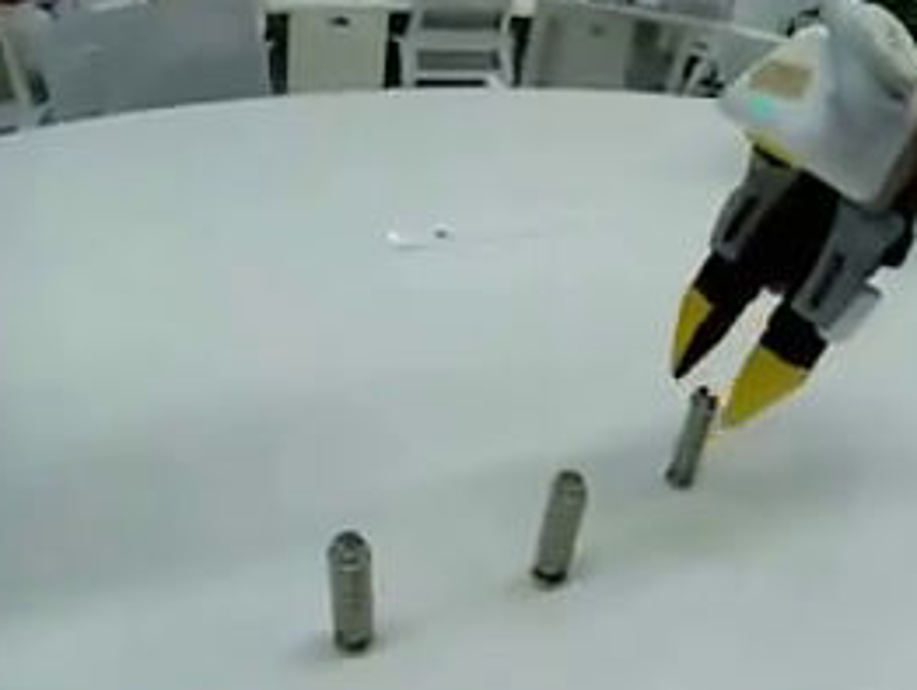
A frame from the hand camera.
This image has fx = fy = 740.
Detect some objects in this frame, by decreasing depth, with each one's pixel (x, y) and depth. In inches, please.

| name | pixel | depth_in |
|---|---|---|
| silver metal cylinder | [691, 443] | 14.9 |
| silver metal cylinder | [565, 506] | 11.8 |
| silver metal cylinder | [348, 555] | 9.7 |

